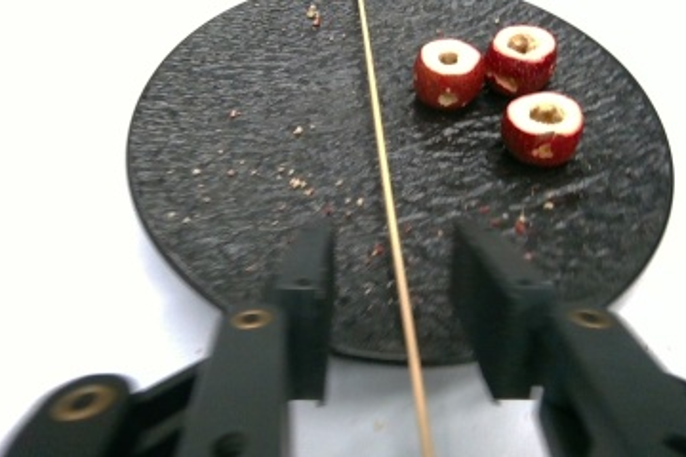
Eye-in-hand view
Query: The fruit at (446,69) — how wide is it in reality? Tell me briefly.
Result: Approximately 2.9 cm.
Query: So how far away from us is the fruit at (446,69) in this picture? Answer in a sentence.
Result: It's roughly 17.1 cm from the lens.
